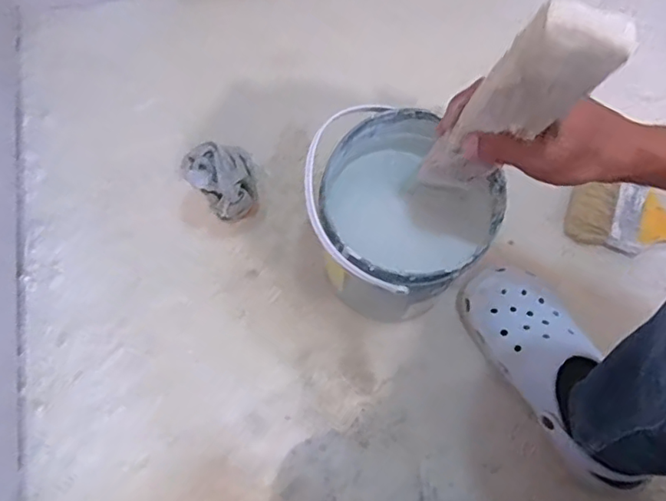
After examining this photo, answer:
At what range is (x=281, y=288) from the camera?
70.4 cm

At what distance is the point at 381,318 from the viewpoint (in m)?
0.688

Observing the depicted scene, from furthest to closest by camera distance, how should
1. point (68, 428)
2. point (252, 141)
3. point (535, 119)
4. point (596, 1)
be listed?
point (596, 1), point (252, 141), point (68, 428), point (535, 119)

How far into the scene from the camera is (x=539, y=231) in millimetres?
727

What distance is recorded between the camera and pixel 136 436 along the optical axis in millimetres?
627

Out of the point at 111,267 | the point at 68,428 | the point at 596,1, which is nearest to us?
the point at 68,428

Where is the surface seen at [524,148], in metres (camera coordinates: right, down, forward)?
(0.142, -0.075, 0.411)

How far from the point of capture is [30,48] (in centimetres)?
79.7

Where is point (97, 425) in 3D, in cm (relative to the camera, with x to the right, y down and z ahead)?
(-26.7, 19.8, 63.0)

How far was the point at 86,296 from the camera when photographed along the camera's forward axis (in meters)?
0.690

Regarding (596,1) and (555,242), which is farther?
(596,1)

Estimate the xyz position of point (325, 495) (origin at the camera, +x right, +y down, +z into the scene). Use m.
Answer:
(-0.008, 0.268, 0.610)

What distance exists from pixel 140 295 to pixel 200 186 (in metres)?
0.179

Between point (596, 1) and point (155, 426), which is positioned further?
point (596, 1)

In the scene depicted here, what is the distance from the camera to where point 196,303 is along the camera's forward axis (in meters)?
0.689

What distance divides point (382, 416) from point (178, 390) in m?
0.239

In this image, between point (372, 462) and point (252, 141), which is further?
point (252, 141)

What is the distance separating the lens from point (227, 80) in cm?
80.5

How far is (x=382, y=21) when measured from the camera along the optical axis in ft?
2.724

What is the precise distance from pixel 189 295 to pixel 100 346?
0.390 ft

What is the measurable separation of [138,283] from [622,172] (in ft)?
1.812

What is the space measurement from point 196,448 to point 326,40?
0.590m

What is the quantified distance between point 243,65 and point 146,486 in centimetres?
57.4
